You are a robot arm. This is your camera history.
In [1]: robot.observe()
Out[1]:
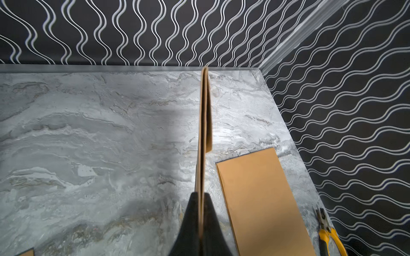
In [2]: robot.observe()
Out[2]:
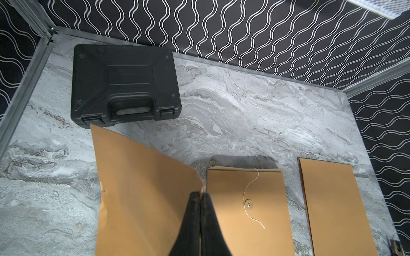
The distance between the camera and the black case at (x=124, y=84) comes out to 334 mm.
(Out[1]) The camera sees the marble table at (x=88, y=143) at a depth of 299 mm.
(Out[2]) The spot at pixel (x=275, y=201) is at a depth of 401 mm.
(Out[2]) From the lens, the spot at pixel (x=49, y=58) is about 373 mm away.
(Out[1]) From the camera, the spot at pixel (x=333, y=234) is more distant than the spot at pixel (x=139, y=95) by 69 mm.
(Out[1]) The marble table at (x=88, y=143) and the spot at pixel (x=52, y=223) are 131 mm apart.
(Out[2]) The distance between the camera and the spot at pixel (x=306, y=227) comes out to 407 mm.
